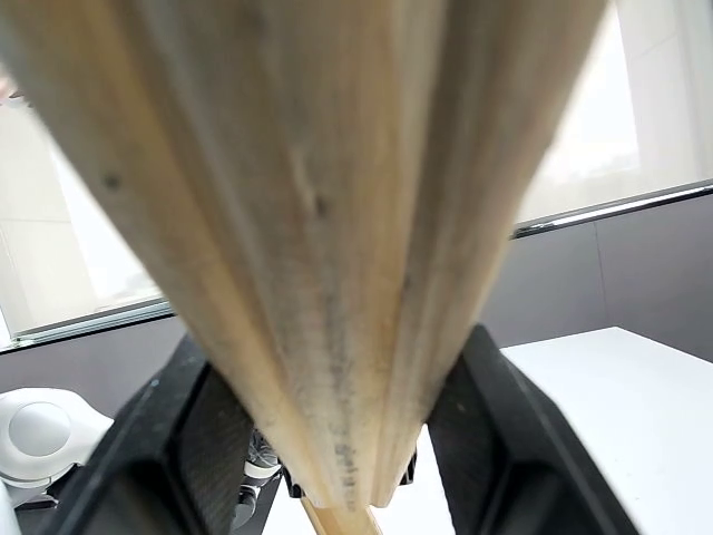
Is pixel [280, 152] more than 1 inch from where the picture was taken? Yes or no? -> Yes
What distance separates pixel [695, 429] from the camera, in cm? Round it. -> 45 centimeters or so.
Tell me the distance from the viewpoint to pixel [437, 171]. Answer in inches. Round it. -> It's about 2 inches away.
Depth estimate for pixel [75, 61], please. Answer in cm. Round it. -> 3 centimeters from the camera.
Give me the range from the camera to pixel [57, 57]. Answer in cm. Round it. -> 3 centimeters or so.
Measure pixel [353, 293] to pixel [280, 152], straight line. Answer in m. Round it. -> About 0.02 meters, straight-line.
